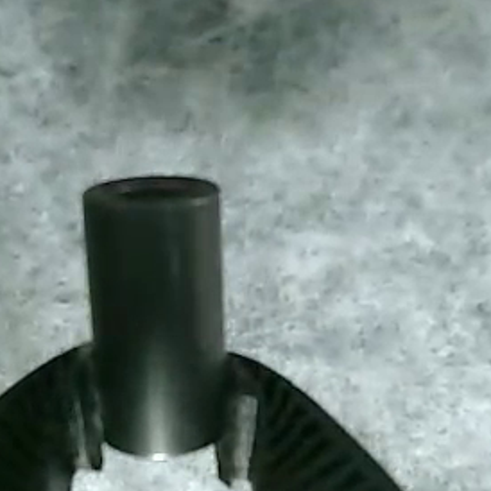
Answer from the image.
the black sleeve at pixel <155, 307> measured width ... 2 centimetres.
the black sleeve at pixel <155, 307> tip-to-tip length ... 4 centimetres.
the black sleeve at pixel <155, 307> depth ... 11 centimetres.
